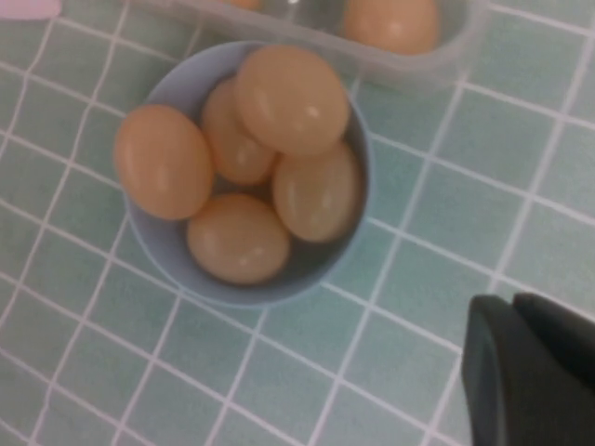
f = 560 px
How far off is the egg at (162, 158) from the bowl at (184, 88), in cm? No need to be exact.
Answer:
approx 5cm
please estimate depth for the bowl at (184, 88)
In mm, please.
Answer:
It's about 275mm away.
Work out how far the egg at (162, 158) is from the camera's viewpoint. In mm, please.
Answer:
243mm.
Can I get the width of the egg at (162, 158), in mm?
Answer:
I'd say 41mm.
